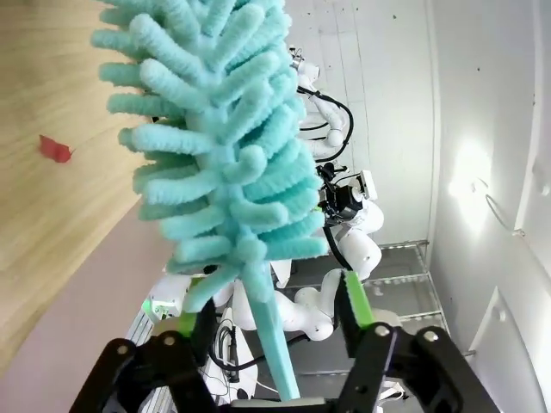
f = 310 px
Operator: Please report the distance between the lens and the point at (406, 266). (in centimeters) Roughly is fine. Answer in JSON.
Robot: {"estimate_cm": 387}
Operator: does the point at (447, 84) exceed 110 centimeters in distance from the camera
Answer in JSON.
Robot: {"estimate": true}
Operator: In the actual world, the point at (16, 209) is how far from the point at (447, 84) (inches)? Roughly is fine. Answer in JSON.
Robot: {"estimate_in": 139}
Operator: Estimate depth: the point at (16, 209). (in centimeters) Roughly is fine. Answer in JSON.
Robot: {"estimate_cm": 11}
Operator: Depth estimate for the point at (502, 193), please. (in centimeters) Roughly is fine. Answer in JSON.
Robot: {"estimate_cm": 210}
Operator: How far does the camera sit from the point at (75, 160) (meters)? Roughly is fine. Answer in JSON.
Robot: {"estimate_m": 0.16}
